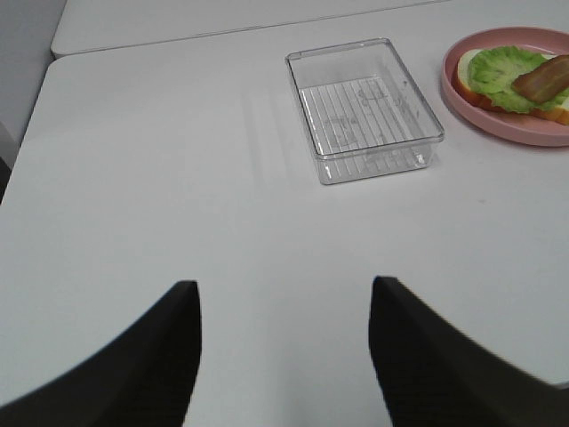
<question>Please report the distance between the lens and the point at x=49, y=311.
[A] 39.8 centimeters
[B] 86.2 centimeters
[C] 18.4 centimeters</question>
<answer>[A] 39.8 centimeters</answer>
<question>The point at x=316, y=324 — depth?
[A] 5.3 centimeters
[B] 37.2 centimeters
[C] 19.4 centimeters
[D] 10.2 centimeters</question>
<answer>[B] 37.2 centimeters</answer>
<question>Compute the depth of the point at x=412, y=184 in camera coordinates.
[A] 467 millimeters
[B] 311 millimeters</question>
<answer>[A] 467 millimeters</answer>
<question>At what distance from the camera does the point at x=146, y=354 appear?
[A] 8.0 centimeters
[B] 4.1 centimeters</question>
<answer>[A] 8.0 centimeters</answer>
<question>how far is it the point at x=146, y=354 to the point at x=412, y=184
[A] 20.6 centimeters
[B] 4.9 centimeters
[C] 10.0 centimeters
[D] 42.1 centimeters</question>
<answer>[D] 42.1 centimeters</answer>
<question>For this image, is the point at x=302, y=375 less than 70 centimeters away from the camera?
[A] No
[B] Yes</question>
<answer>[B] Yes</answer>
